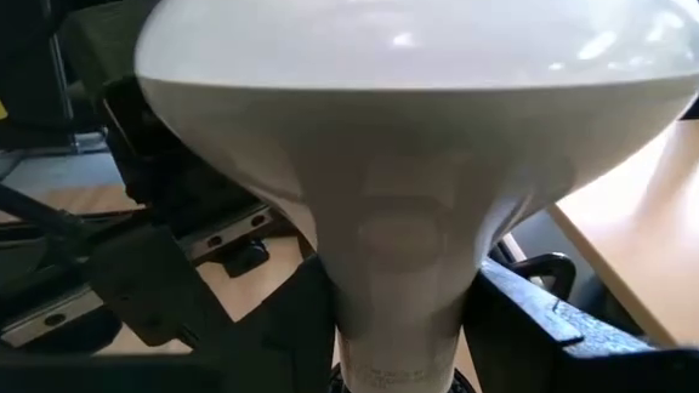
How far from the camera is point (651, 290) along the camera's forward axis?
0.419 metres

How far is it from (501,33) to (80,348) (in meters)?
0.192

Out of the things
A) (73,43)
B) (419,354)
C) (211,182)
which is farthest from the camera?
(211,182)

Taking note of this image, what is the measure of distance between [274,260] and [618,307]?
39.5 centimetres

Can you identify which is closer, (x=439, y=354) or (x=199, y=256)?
(x=439, y=354)

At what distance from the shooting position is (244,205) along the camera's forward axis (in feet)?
0.592

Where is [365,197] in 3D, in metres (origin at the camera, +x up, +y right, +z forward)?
(0.000, 0.003, 0.063)

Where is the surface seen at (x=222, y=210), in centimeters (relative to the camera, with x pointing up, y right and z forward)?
(-0.6, -5.6, 17.6)

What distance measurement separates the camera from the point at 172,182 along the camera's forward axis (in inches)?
6.31

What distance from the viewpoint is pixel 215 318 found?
0.499 ft

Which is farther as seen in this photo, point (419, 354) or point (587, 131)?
point (419, 354)

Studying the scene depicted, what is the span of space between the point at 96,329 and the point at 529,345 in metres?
0.171

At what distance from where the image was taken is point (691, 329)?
377mm

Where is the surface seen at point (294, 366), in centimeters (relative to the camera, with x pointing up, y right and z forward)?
(-2.7, -0.9, 6.1)

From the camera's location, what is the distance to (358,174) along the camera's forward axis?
60 millimetres

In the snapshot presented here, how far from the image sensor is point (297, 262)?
0.463 metres

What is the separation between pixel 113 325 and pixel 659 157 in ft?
2.606

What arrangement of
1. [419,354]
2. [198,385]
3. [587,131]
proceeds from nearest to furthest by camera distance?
1. [198,385]
2. [587,131]
3. [419,354]

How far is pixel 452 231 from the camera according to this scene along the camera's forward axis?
67mm

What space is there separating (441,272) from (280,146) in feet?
0.125

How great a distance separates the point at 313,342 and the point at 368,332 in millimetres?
19

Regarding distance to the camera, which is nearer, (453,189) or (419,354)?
(453,189)

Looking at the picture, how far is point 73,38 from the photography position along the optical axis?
12.6cm
